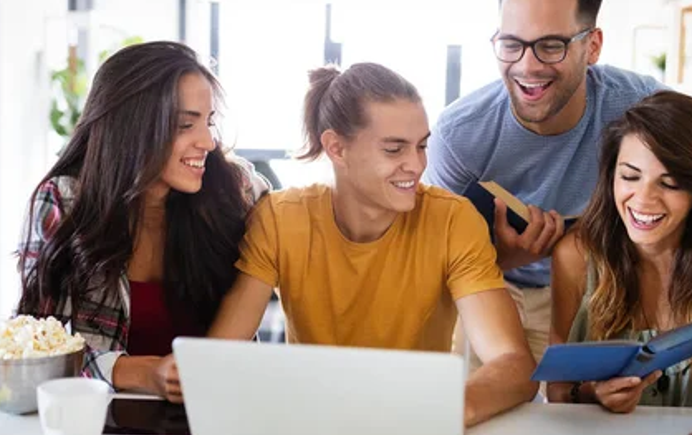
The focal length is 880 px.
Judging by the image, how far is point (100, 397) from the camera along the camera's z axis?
3.45 ft

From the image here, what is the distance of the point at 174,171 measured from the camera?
5.80 feet

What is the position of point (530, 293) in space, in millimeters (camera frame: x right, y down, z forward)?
(478, 197, 2278)

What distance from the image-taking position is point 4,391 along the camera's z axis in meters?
0.98

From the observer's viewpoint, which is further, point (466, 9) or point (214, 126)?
point (466, 9)

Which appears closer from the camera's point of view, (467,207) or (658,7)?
(467,207)

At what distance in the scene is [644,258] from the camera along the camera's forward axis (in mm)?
1725

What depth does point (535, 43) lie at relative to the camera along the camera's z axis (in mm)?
1989

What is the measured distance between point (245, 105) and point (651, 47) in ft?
10.2

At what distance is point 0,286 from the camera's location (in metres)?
4.58

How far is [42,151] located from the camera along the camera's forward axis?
5.12 m

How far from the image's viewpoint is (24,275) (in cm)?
168

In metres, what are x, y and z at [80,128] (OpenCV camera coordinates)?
(-0.55, -0.19, 1.81)

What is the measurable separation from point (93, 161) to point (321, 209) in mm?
475

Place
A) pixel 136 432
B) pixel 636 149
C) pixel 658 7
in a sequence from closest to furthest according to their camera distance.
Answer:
pixel 136 432
pixel 636 149
pixel 658 7

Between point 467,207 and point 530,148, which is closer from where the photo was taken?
point 467,207

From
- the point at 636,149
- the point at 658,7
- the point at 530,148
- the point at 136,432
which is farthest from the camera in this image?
the point at 658,7

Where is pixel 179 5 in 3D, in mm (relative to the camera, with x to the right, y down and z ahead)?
(-1322, -1683, 6923)

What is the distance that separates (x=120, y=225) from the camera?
174 cm

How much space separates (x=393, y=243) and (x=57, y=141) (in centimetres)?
399

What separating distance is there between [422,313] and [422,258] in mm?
113

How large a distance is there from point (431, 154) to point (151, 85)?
0.85 meters

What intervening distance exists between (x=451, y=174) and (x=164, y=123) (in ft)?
2.66
